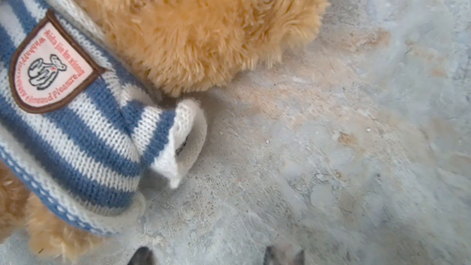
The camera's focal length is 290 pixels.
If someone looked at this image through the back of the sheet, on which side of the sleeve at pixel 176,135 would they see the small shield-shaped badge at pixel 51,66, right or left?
Right.

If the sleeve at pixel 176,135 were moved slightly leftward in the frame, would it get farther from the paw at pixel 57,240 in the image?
No.

